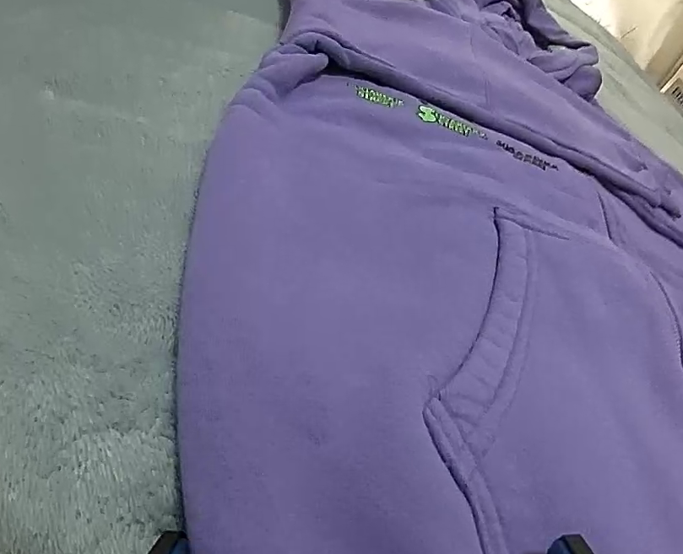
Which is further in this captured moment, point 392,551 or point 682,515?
point 682,515

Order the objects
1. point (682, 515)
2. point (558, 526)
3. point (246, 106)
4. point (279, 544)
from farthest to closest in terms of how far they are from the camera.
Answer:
point (246, 106), point (682, 515), point (558, 526), point (279, 544)

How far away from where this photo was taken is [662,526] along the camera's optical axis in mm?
144

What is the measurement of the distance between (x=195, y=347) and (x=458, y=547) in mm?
86

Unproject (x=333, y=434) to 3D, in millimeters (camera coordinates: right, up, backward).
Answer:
(-2, -40, -127)

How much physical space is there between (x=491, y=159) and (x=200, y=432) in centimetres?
24.0

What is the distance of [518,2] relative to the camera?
63.9 centimetres

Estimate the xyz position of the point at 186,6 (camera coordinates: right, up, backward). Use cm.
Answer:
(-10.4, 19.1, -31.0)

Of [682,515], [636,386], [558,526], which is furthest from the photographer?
[636,386]

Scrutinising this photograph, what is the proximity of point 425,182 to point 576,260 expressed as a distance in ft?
0.268

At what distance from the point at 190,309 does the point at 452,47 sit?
35.0 centimetres

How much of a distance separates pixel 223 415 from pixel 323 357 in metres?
0.034

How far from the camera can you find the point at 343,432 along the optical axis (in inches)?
5.01

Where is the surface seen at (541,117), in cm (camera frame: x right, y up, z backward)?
(15.2, 13.3, -37.5)

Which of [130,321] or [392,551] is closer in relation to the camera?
[392,551]

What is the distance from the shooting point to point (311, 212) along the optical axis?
19.1cm

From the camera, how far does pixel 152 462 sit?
0.374 feet

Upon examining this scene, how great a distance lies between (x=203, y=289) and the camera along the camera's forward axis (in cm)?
14.8

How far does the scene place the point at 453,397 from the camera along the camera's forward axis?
0.483 ft

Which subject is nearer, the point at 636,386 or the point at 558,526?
the point at 558,526

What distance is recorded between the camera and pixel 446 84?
0.344m

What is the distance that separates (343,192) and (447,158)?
8.8 cm

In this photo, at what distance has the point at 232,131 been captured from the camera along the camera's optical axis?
0.212m
